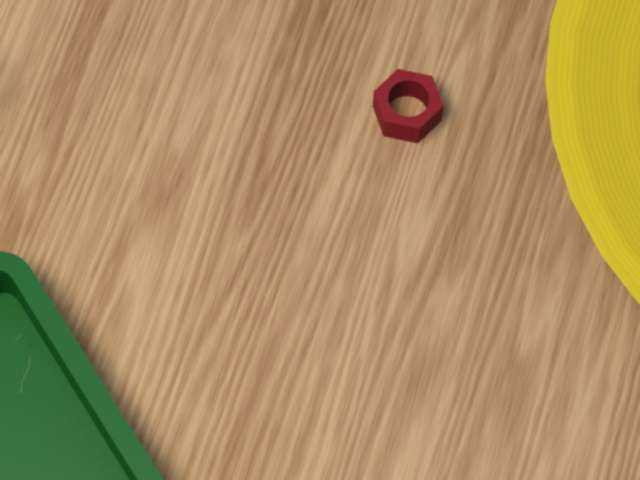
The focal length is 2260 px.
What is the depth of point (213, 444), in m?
0.66
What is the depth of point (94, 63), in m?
0.72
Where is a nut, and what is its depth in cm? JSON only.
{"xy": [409, 88], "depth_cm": 70.8}
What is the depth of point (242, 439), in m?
0.66
